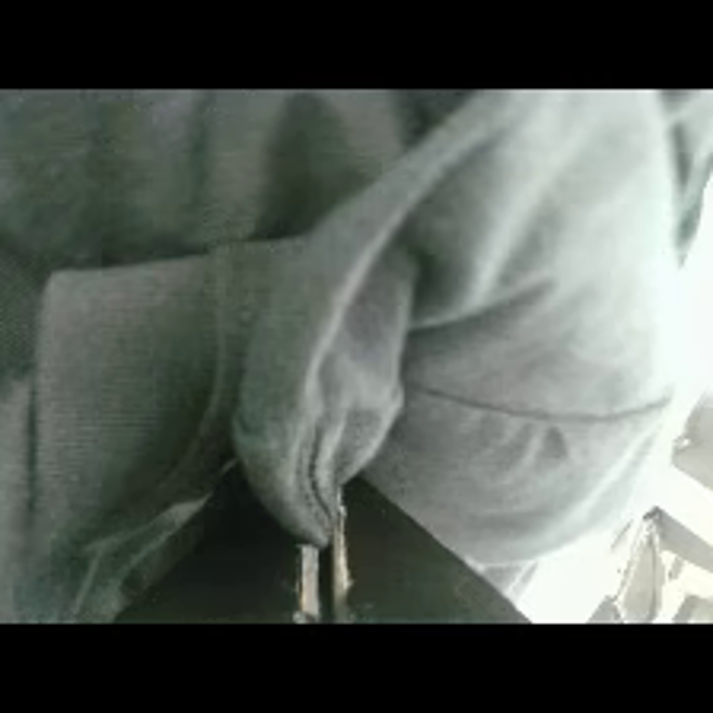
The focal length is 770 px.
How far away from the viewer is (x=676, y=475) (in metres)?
0.635
